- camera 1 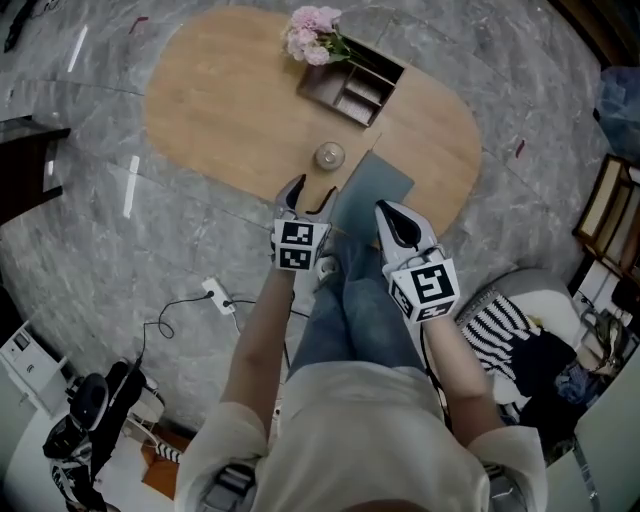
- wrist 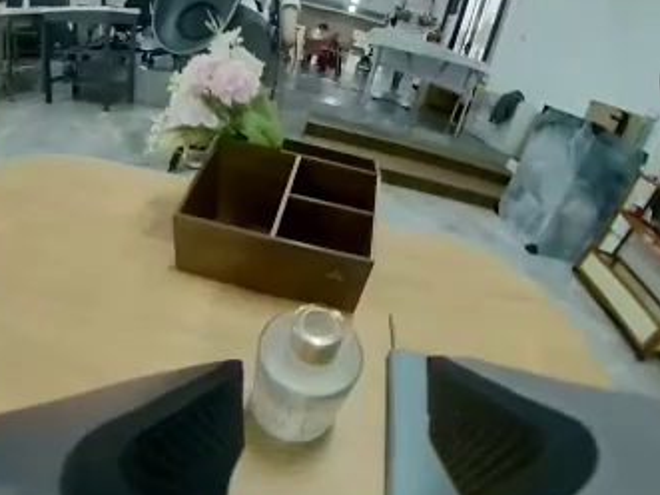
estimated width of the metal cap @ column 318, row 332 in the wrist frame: 3.1 cm
